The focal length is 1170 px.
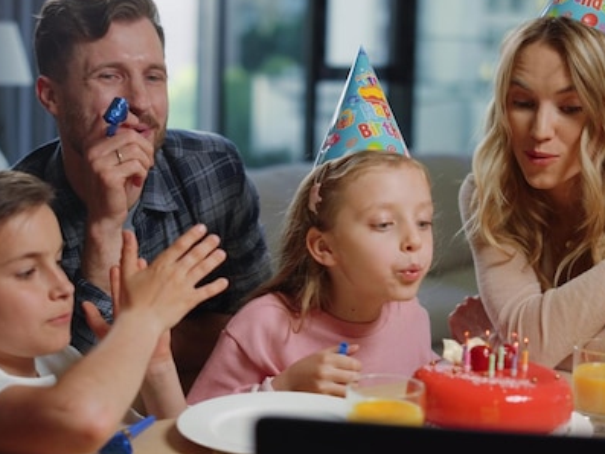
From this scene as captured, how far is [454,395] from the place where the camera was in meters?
1.32

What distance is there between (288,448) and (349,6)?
16.0ft

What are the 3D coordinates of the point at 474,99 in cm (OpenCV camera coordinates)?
(82, -61, 558)

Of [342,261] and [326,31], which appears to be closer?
[342,261]

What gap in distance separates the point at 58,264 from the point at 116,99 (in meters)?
0.27

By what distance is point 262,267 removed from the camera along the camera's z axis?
6.06 feet

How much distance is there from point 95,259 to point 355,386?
0.44 metres

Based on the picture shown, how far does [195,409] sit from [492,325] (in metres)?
0.64

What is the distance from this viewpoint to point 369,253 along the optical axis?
5.15 ft

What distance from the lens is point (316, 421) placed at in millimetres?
834

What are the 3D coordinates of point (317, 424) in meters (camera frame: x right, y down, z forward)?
(0.01, 0.14, 0.84)

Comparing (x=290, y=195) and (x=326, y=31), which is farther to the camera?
(x=326, y=31)

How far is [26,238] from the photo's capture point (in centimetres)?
127

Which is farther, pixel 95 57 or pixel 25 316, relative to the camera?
pixel 95 57

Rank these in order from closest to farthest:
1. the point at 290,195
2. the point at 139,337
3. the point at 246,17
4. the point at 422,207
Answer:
the point at 139,337, the point at 422,207, the point at 290,195, the point at 246,17

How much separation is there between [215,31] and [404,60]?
930 mm

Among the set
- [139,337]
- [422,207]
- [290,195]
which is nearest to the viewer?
[139,337]

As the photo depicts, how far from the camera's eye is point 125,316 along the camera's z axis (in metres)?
1.25

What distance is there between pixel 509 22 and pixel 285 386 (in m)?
4.16

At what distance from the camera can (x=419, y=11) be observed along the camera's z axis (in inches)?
221

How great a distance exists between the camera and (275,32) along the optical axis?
5.46 metres

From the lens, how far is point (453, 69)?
5572 millimetres

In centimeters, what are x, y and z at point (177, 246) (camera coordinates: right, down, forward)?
(-14, 2, 131)
